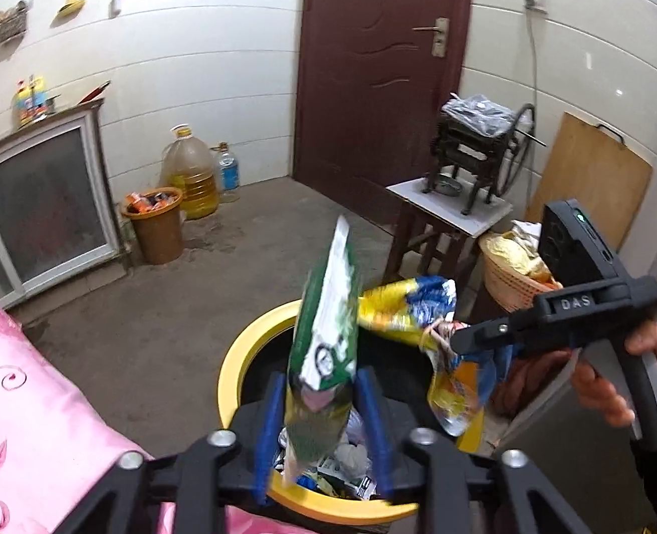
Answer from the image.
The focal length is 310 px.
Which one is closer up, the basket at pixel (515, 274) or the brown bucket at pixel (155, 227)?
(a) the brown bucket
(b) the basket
b

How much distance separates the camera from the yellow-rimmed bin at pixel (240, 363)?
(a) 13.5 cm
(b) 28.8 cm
b

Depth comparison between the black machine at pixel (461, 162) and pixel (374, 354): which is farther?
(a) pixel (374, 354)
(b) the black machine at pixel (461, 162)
b

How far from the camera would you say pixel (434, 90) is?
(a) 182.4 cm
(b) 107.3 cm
b

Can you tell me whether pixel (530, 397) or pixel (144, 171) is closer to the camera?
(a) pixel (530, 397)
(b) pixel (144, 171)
a

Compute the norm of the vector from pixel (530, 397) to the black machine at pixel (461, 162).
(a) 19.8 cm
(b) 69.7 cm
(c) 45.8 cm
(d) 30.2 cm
b

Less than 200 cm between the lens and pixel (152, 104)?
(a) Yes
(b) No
a

